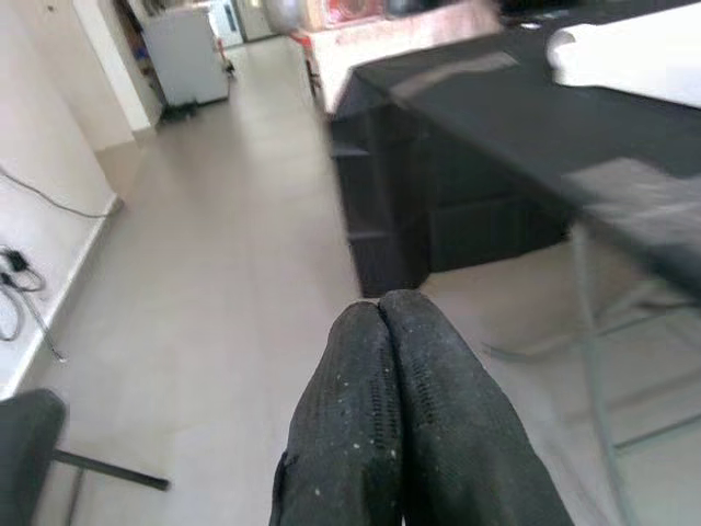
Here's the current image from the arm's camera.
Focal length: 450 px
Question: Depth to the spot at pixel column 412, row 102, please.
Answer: Approximately 58.0 centimetres.

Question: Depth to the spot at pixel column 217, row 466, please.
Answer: Approximately 93.8 centimetres.

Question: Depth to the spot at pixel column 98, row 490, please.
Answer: Approximately 93.7 centimetres.

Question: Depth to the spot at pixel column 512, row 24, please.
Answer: Approximately 109.1 centimetres.

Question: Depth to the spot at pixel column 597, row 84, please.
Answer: Approximately 47.7 centimetres.

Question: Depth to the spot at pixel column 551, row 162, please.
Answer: Approximately 36.3 centimetres.

